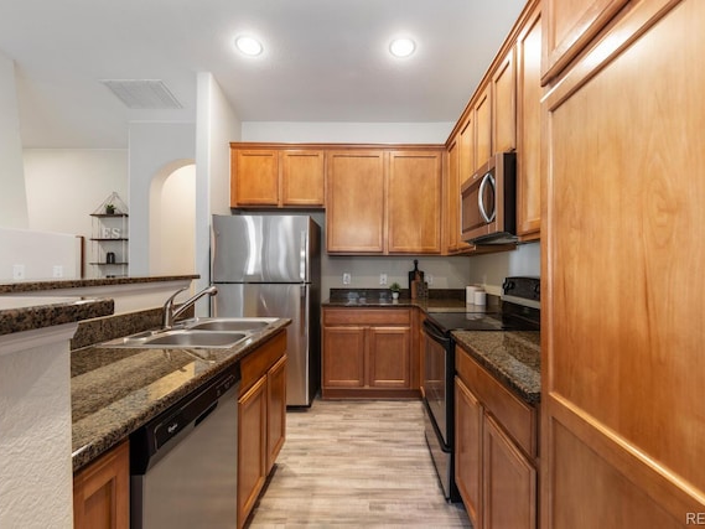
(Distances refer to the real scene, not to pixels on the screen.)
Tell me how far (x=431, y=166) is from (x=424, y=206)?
398 millimetres

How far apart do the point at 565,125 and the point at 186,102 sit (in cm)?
364

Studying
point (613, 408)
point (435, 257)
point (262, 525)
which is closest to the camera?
point (613, 408)

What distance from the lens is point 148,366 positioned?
122cm

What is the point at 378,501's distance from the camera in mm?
1862

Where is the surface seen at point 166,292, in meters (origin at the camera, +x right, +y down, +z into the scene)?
(-1.04, 0.16, 2.03)

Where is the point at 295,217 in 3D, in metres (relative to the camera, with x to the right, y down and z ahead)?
(-0.48, -0.40, 3.00)

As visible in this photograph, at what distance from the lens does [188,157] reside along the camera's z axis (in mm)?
4005

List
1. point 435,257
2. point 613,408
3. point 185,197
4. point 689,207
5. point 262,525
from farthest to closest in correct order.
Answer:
point 185,197, point 435,257, point 262,525, point 613,408, point 689,207

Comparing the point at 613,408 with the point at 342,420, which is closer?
the point at 613,408

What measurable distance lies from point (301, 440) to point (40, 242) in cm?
299

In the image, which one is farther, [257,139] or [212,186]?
[257,139]

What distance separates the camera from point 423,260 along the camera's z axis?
12.2ft

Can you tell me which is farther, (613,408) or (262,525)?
(262,525)

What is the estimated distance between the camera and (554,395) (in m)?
0.83

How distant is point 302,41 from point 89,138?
369 centimetres

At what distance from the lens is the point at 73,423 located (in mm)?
784

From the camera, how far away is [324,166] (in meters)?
3.43

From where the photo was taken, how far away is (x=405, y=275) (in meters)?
3.75

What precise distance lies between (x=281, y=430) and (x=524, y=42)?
2.45 metres

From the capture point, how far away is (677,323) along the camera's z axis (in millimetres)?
503

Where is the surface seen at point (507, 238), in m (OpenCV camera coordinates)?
(0.90, -0.15, 1.97)

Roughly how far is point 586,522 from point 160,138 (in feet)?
15.2
